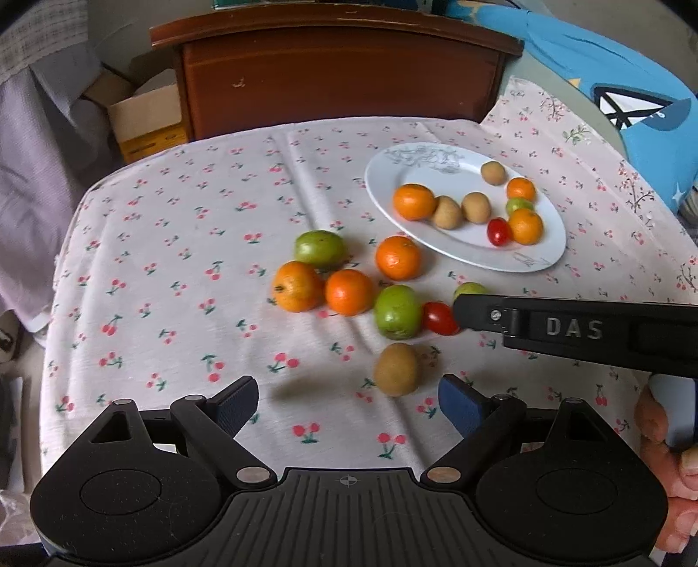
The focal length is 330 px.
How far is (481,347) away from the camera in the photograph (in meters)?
0.20

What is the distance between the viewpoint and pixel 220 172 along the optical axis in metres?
0.30

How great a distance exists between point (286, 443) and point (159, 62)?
801mm

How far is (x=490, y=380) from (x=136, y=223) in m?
0.31

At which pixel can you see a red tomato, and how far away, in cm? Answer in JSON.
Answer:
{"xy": [438, 318], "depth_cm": 19.3}

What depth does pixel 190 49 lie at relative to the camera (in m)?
0.24

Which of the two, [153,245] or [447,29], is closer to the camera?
[153,245]

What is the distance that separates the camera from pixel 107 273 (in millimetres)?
209

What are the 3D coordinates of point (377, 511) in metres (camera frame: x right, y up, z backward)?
(0.005, -0.038, -0.050)

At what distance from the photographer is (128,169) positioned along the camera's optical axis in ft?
0.99

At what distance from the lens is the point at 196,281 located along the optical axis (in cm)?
21.4

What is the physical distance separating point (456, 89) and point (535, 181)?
179mm

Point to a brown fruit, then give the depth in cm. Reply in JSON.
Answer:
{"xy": [397, 369], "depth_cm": 16.3}

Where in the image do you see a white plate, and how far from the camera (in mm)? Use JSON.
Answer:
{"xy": [541, 261], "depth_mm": 234}

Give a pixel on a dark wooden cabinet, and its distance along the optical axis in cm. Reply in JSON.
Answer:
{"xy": [340, 83], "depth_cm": 34.0}

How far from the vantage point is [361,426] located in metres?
0.16

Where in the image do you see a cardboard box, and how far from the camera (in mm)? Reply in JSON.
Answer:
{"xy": [144, 117], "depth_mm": 370}

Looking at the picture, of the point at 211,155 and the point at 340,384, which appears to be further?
the point at 211,155

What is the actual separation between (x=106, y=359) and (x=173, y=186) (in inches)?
7.72

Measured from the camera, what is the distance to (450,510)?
1.93 inches

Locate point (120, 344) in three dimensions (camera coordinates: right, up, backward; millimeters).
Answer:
(-152, -28, -176)

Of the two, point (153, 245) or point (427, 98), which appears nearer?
point (153, 245)
